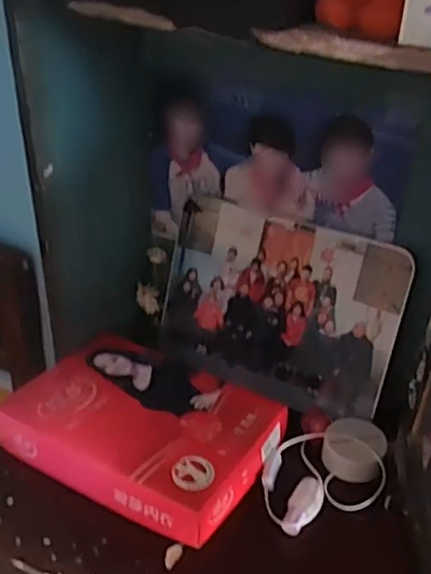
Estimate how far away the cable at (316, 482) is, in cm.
89.5
